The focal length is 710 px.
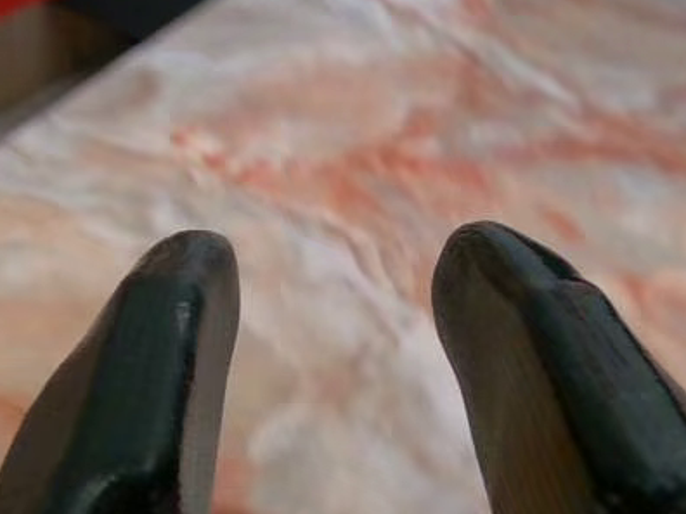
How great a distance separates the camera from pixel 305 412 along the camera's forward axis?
251 millimetres

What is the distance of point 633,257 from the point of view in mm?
371

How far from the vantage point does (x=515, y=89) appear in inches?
18.96

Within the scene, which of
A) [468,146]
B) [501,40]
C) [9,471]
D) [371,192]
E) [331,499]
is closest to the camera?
[9,471]

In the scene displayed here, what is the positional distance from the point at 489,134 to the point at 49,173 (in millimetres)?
254

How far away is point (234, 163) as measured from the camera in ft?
1.130

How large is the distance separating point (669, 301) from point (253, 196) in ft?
0.675

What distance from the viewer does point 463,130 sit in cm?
42.3

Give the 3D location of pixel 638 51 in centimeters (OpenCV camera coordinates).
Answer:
(24.3, -17.1, 59.0)

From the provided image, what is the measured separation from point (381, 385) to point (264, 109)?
0.184 meters

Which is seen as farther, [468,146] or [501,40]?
[501,40]

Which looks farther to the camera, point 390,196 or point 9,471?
point 390,196

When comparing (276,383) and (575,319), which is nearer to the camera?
(575,319)

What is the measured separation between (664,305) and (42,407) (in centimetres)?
33.6

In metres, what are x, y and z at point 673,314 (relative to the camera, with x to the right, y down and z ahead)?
(0.155, 0.026, 0.346)

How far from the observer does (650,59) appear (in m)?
0.583

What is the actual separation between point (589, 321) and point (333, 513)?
174mm

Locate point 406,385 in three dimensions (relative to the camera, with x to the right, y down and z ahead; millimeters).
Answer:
(23, 48, 272)

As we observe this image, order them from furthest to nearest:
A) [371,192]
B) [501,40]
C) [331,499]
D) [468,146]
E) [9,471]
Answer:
[501,40], [468,146], [371,192], [331,499], [9,471]

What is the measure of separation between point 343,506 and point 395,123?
24.0 centimetres

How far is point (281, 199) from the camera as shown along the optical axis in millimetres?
334

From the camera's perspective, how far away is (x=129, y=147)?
0.333 metres

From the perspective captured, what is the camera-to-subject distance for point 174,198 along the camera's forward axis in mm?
315
